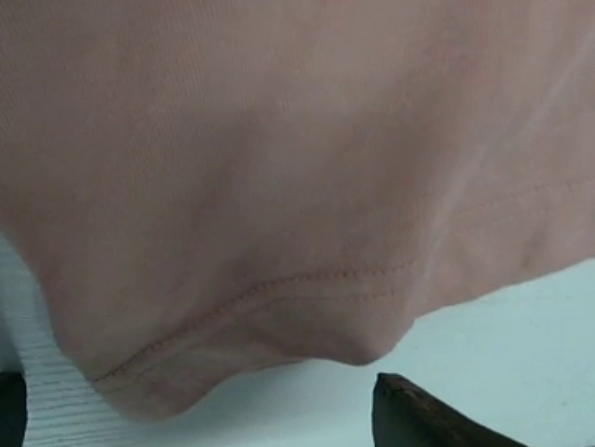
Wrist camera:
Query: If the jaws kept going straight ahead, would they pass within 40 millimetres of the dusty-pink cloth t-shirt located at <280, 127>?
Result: No
